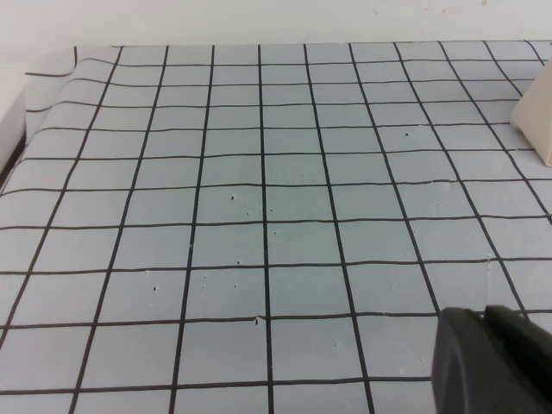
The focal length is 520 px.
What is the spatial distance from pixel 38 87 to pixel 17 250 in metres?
0.24

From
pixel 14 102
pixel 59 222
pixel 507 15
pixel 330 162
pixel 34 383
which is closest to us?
pixel 34 383

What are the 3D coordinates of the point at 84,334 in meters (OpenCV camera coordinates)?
(-0.104, 0.066, 0.290)

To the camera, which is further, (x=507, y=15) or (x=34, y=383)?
(x=507, y=15)

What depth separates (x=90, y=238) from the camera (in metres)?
0.35

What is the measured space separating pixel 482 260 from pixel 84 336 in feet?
0.79

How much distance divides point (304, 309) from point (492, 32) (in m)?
0.44

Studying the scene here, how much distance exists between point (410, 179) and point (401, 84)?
0.500 feet

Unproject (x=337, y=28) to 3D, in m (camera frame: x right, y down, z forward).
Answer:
(0.071, -0.202, 0.569)

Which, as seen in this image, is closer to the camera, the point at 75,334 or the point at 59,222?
the point at 75,334

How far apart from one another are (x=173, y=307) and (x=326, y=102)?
26.3 centimetres

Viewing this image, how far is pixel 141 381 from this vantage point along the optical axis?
10.55 inches

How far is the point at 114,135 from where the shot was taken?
17.37 inches

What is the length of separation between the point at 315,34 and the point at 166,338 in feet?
1.32

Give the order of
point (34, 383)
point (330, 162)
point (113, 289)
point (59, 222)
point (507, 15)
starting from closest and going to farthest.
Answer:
1. point (34, 383)
2. point (113, 289)
3. point (59, 222)
4. point (330, 162)
5. point (507, 15)

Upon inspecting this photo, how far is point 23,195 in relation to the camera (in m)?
0.38

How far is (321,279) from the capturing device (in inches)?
12.55

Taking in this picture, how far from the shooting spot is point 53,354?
28.0 centimetres

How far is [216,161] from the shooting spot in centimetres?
41.3

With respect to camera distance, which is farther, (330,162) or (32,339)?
(330,162)

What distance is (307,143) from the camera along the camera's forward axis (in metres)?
0.43

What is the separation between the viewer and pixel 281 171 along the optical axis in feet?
1.32

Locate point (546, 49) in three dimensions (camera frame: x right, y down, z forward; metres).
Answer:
(0.295, -0.178, 0.566)
